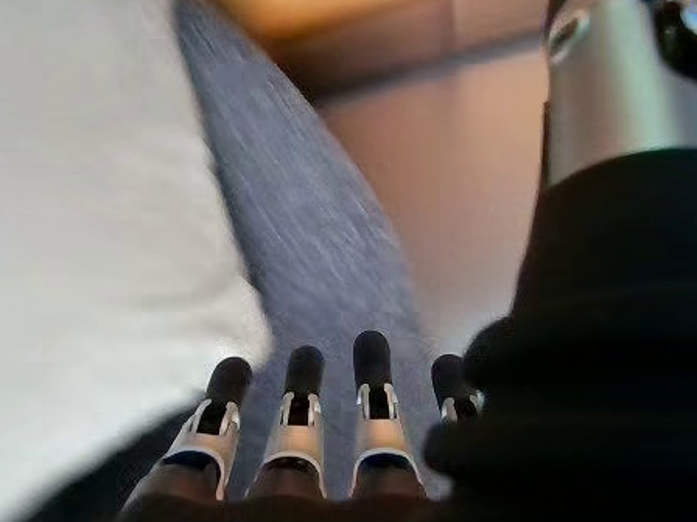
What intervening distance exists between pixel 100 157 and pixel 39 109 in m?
0.037

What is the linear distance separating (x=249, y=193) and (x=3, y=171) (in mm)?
253

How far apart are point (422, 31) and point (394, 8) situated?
0.077m

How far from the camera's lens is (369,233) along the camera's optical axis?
0.504m

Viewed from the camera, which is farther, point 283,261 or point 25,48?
point 283,261

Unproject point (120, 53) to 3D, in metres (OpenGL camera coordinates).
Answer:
(-0.119, 0.109, -0.244)

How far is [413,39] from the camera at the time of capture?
0.955 m

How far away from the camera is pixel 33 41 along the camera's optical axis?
0.664ft

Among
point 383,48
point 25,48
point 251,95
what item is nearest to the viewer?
point 25,48

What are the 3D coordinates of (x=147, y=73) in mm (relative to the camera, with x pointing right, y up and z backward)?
(-114, 106, -264)

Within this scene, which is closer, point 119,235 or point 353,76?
point 119,235

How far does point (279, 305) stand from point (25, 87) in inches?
12.49

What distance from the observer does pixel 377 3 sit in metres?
0.892

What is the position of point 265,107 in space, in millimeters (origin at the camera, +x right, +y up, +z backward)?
(-73, 136, -414)

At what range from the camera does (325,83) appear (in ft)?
3.386

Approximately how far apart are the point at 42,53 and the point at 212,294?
0.555 feet

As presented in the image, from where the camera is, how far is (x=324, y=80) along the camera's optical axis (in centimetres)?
102.4

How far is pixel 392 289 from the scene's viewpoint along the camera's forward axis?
0.522m

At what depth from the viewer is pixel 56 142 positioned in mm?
221

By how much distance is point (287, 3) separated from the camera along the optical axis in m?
0.886

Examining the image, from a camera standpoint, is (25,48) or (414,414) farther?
(414,414)

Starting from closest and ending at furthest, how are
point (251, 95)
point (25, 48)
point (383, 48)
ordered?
point (25, 48) < point (251, 95) < point (383, 48)

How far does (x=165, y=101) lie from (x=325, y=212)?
0.724 ft
